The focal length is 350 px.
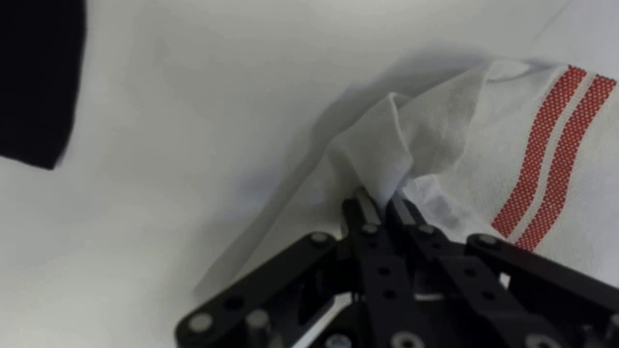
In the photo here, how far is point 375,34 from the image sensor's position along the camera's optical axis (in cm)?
15.8

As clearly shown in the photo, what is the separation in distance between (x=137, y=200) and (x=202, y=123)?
0.055m

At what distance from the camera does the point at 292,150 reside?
0.174m

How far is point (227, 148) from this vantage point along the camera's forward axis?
175mm

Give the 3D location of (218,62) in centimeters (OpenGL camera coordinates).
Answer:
(-4.3, 5.2, -16.3)

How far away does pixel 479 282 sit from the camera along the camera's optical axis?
3.75 inches

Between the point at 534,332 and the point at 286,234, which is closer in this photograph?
the point at 534,332

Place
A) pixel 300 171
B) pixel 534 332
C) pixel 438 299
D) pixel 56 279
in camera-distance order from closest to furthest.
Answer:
pixel 534 332 → pixel 438 299 → pixel 300 171 → pixel 56 279

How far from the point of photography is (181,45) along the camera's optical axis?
161mm

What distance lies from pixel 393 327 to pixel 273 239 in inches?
4.17

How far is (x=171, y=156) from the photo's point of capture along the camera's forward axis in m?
0.176

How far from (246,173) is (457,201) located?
10.5 centimetres

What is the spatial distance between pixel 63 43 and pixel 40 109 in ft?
0.110

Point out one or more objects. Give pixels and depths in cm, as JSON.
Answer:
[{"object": "towel", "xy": [508, 130], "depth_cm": 16.8}]

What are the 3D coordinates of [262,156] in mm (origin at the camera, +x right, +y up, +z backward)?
(-24, 9, -176)

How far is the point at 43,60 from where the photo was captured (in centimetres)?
15.9

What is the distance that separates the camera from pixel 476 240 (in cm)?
12.3

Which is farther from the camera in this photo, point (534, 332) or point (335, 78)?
point (335, 78)
